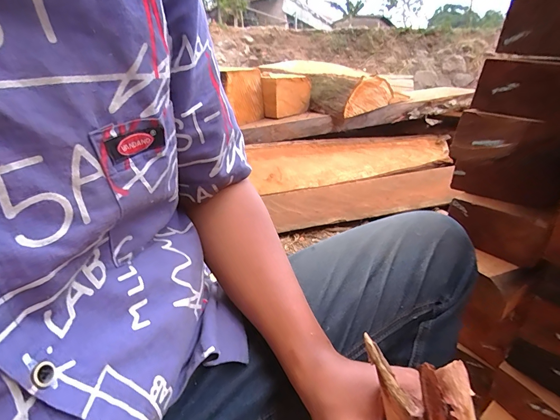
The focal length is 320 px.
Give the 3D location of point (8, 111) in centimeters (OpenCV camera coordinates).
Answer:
(-11.7, -4.3, 13.9)

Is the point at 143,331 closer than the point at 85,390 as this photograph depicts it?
No

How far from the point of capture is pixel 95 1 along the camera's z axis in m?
0.15

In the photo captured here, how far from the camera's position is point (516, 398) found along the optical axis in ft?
1.52

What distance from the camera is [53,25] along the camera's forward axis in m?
0.15

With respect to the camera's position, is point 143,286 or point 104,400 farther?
point 143,286

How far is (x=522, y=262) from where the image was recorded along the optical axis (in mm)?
437

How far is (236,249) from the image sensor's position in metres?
0.31

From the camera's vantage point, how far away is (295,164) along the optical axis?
1630 mm

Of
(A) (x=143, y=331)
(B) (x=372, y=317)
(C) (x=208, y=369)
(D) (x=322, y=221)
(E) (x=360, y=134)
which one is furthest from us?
(E) (x=360, y=134)

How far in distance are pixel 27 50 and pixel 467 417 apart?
11.38 inches

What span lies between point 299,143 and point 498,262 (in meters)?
1.32

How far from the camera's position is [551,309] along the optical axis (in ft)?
1.38

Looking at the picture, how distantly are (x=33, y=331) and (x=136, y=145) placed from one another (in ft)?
0.36

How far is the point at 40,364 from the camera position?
0.516 ft

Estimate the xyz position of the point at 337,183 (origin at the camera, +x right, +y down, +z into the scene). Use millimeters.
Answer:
(284, -130, 1599)

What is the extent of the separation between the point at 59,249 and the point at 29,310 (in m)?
0.03

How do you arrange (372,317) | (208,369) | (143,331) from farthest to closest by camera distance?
(372,317) > (208,369) > (143,331)

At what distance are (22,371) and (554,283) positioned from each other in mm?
537

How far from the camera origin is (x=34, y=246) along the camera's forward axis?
0.494 feet

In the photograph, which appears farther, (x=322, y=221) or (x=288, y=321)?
(x=322, y=221)

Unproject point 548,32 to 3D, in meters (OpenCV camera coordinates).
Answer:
(0.379, -0.250, 0.455)

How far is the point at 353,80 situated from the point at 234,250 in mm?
1674
